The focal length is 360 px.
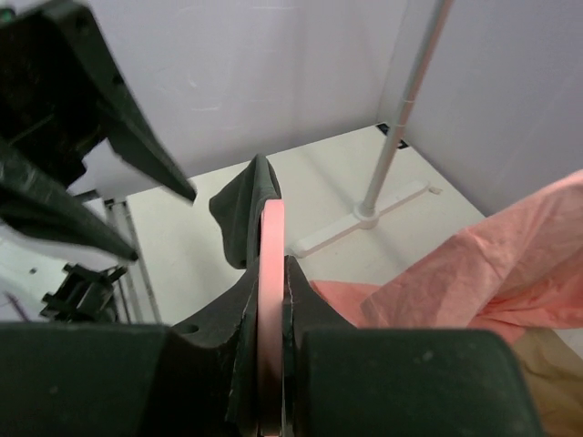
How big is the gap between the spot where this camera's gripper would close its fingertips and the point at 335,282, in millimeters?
508

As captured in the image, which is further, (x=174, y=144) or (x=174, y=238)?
(x=174, y=144)

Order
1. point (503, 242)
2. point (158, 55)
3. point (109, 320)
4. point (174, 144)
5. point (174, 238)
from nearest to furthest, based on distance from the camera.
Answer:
point (503, 242)
point (109, 320)
point (158, 55)
point (174, 238)
point (174, 144)

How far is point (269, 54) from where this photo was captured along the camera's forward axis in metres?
0.72

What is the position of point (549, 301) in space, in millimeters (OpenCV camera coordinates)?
(403, 122, 551)

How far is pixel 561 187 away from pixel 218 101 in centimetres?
64.3

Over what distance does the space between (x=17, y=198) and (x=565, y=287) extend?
2.169 ft

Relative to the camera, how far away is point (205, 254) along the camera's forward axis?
0.69m

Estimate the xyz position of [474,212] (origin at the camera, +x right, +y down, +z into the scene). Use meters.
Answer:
(0.408, -0.025, 0.793)

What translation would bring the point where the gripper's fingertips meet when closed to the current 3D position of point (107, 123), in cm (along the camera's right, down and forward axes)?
(-10.9, -7.9, 7.1)

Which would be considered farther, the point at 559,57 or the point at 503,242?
the point at 559,57

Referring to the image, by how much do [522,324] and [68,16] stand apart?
2.218 ft

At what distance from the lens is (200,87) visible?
27.81 inches

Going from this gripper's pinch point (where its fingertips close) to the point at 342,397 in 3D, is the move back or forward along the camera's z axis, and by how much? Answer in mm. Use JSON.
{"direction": "back", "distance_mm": 116}

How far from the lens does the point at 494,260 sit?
28.6cm

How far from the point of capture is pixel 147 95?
2.185 feet

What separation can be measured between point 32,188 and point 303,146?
770 mm

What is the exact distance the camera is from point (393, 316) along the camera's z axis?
1.257 ft

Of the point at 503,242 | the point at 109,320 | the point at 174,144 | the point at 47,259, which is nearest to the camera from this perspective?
the point at 503,242

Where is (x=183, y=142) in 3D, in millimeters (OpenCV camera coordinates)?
(-237, -178, 780)

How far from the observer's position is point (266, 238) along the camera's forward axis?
119 millimetres

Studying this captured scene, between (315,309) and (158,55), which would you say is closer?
(315,309)

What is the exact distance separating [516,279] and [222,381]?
44.9cm

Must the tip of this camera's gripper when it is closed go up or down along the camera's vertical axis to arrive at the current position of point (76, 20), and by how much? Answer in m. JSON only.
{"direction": "up", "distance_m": 0.121}

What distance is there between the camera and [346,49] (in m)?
0.80

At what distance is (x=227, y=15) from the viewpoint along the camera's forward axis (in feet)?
2.06

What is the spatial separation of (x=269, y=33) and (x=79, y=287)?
556 mm
